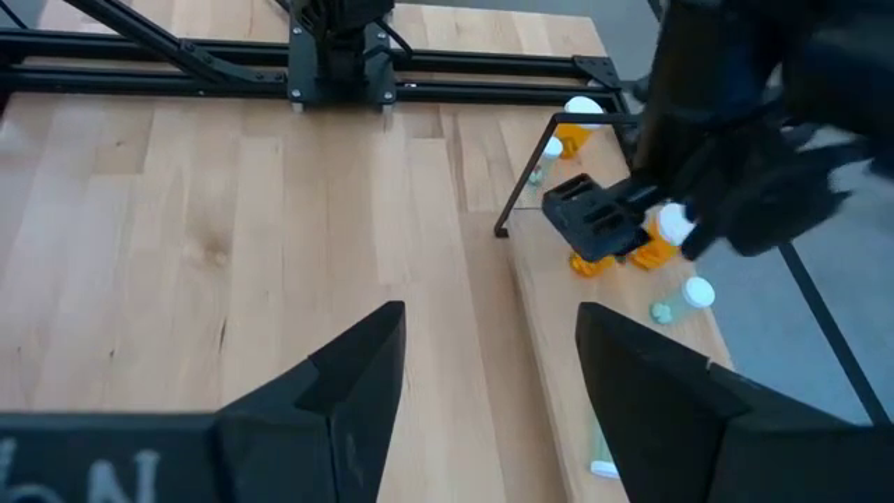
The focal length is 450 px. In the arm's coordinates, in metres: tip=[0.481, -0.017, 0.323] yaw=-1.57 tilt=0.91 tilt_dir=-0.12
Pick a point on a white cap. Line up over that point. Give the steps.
White cap: at (696, 287)
Going straight down, the gripper lands at: (400, 458)
Error right in the image: about 0.247 m
Error up in the image: about 0.131 m
Image right, in the arm's axes = (cos(yaw), sin(yaw)) = (cos(-1.57), sin(-1.57)) = (0.001, -1.000)
Image up, in the arm's axes = (-sin(yaw), cos(yaw)) = (1.000, 0.001)
Move = error right * image right + error up * image up = 0.247 * (0.001, -1.000) + 0.131 * (1.000, 0.001) = (0.131, -0.247) m
Goal = tip + move = (0.481, -0.017) + (0.131, -0.247) = (0.612, -0.264) m
Distance to move = sqrt(0.131^2 + (-0.247)^2) = 0.280 m
Lined up already (within 0.02 m)? 0.280 >= 0.02, so no
